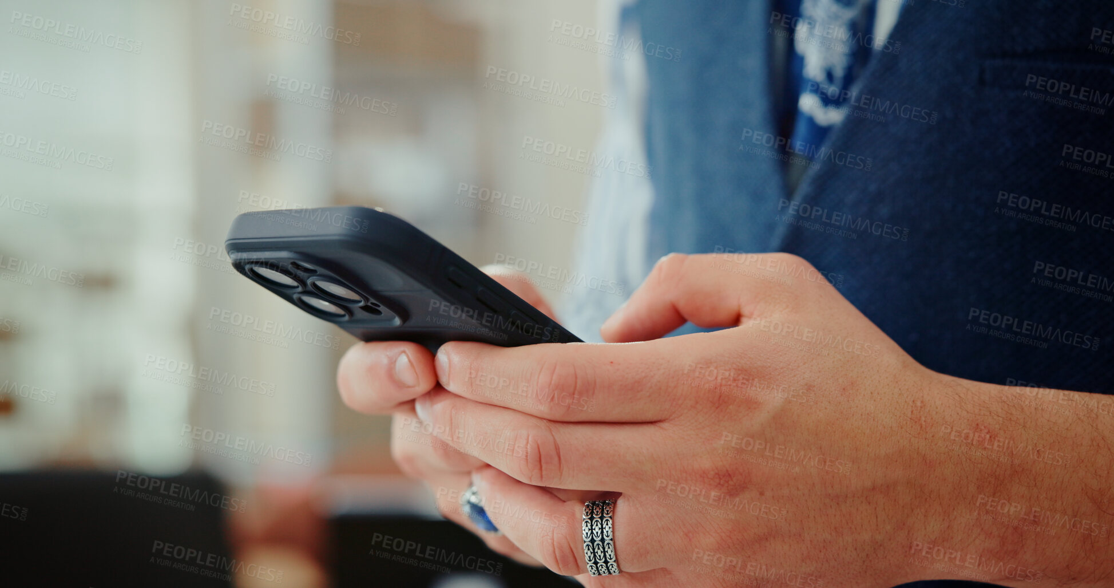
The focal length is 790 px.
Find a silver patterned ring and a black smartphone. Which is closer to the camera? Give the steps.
Silver patterned ring: pixel (599, 538), depth ~ 22.5 cm
Black smartphone: pixel (382, 277), depth ~ 19.7 cm
Compare the depths: 19.7 < 22.5
Closer: black smartphone
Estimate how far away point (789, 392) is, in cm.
20.9
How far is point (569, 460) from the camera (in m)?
0.21
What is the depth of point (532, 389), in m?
0.21
